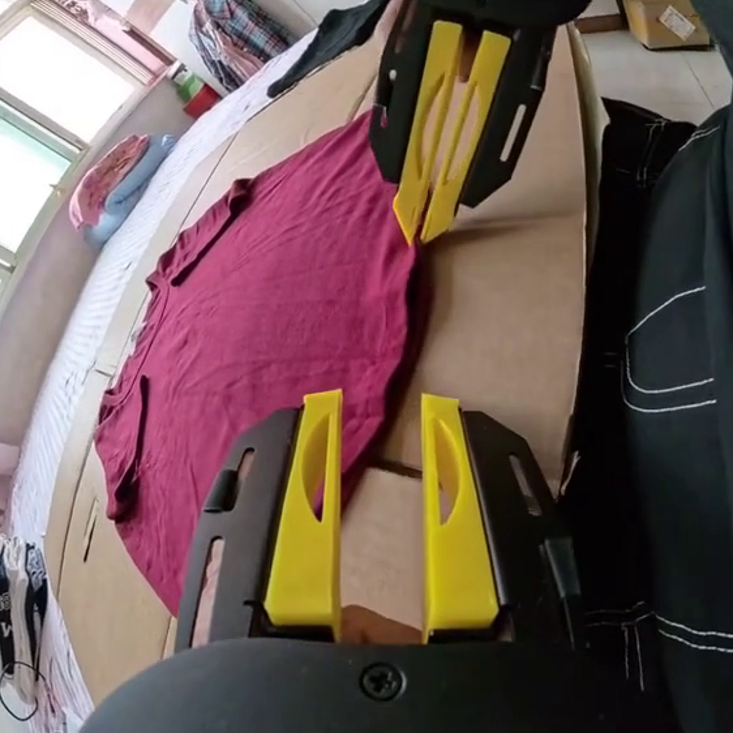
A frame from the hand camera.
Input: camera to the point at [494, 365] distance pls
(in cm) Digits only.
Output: 24.1
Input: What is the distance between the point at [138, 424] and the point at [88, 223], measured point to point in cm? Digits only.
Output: 246.6
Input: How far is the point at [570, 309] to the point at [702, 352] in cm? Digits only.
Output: 9.6
